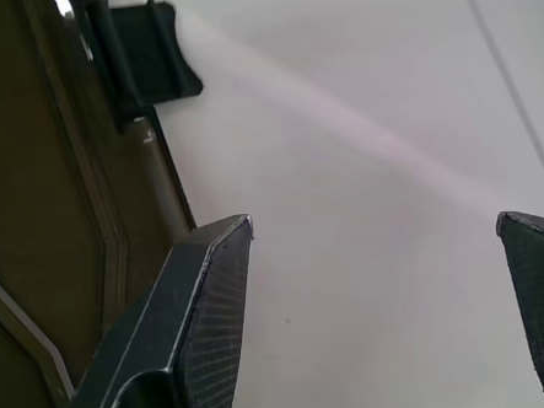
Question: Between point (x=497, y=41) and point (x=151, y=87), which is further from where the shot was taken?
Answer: point (x=497, y=41)

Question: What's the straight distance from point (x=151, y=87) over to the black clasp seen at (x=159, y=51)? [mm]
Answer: 15

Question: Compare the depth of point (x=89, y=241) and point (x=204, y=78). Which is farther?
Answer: point (x=204, y=78)

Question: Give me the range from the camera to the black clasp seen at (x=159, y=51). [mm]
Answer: 169

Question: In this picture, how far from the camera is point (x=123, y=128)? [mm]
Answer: 158

